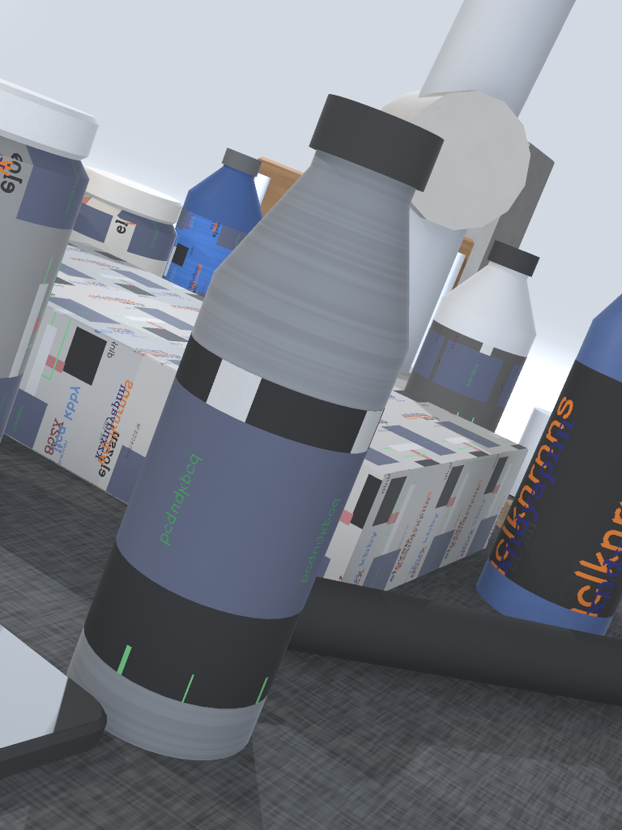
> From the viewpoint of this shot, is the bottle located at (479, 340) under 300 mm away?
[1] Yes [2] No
[2] No
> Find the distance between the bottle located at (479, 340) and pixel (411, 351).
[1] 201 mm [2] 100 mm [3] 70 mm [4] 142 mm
[4] 142 mm
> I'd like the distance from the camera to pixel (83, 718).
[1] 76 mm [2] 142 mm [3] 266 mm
[3] 266 mm
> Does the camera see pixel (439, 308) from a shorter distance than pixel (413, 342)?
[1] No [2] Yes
[2] Yes
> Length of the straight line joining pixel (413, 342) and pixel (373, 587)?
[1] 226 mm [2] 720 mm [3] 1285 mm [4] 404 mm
[4] 404 mm
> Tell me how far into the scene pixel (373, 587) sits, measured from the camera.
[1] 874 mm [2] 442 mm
[2] 442 mm
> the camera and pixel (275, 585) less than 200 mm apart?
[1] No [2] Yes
[1] No
